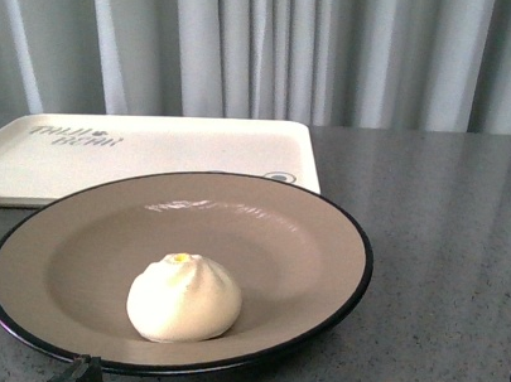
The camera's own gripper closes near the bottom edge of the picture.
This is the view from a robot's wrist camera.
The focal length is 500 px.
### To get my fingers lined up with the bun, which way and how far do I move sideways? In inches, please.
1.6 inches to the left

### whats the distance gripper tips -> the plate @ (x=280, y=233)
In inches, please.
around 10.2 inches

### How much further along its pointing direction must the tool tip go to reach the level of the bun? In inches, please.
around 4.7 inches

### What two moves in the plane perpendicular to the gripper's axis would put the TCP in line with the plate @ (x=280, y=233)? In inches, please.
0.4 inches to the right, 3.7 inches down

